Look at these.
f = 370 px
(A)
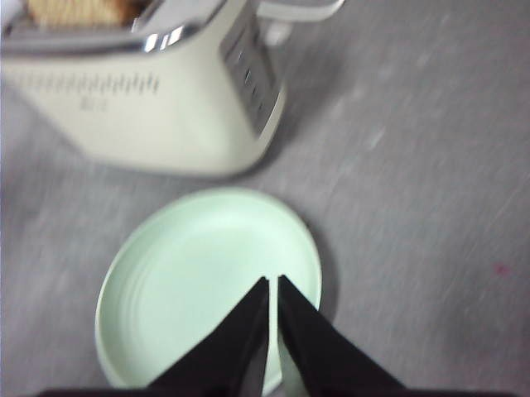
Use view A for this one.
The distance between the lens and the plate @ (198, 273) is 353 millimeters.
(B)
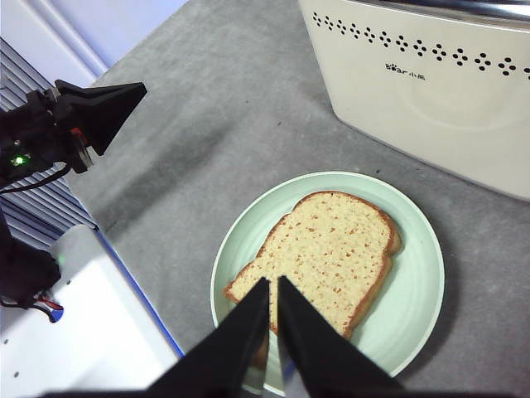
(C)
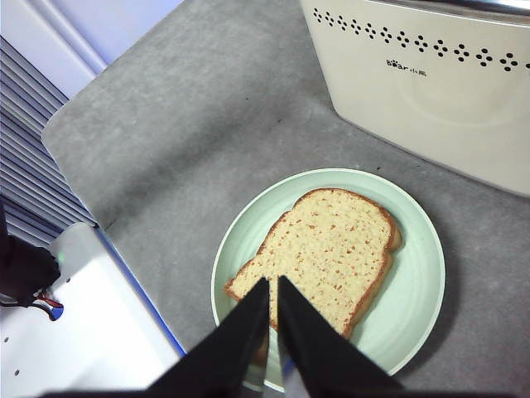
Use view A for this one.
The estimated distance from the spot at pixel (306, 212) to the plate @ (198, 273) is 118 millimeters.
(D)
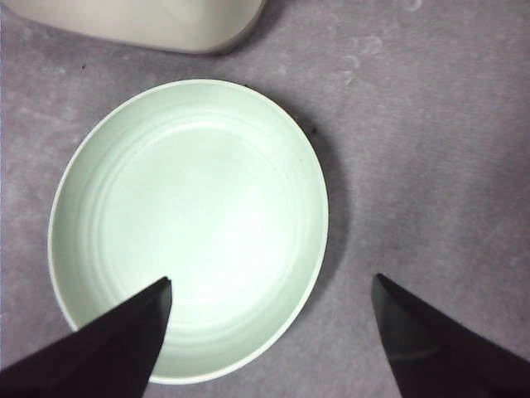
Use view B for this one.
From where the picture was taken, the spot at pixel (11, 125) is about 327 millimeters away.
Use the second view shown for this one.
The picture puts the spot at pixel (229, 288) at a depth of 336 millimeters.
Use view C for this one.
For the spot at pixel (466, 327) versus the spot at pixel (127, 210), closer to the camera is the spot at pixel (466, 327).
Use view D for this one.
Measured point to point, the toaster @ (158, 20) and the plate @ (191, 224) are 140 millimeters apart.
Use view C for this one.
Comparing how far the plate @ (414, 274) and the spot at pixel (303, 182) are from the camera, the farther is the spot at pixel (303, 182).
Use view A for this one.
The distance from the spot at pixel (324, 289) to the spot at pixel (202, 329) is 111 millimeters.
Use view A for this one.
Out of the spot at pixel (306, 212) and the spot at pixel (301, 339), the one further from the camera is the spot at pixel (306, 212).
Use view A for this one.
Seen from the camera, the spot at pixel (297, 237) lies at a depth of 329 millimeters.
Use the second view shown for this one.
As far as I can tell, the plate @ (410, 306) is 296 millimeters from the camera.
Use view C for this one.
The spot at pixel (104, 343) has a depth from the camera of 406 millimeters.
